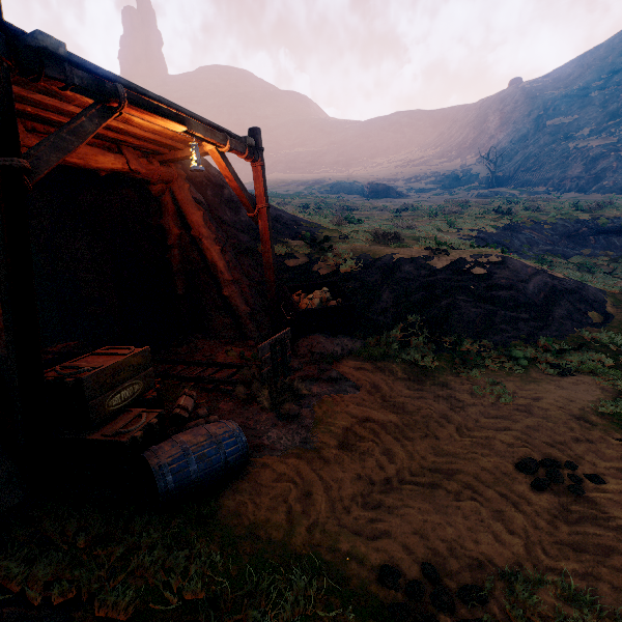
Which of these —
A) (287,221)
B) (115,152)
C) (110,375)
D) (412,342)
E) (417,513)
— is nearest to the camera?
(417,513)

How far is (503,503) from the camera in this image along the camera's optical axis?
11.4 feet

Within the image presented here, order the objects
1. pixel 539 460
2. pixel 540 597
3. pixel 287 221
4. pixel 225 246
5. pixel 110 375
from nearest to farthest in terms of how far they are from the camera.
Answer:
pixel 540 597 → pixel 110 375 → pixel 539 460 → pixel 225 246 → pixel 287 221

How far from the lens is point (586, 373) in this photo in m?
6.60

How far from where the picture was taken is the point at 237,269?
870cm

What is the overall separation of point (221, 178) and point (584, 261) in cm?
1828

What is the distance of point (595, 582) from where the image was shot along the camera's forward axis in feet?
8.76

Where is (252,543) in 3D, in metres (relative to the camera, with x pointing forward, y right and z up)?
(2.98, -0.54, -2.13)

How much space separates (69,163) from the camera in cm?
580

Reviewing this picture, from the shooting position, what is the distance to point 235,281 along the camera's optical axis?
334 inches

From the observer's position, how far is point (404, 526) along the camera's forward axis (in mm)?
3217

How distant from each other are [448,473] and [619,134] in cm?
6308

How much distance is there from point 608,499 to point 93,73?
756cm

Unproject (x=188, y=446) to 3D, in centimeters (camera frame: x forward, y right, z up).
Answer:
(343, -129, -142)

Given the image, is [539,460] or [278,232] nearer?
[539,460]

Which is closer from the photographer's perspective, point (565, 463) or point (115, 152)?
point (565, 463)

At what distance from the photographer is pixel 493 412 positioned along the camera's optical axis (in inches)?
209

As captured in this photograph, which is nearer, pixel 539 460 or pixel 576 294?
pixel 539 460

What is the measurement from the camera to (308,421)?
16.1ft

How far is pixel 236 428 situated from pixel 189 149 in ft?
20.2

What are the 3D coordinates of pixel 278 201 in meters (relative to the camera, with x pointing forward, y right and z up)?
(41.52, -4.11, 13.58)

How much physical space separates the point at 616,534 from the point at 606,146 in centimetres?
5810

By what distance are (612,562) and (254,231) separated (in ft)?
34.5
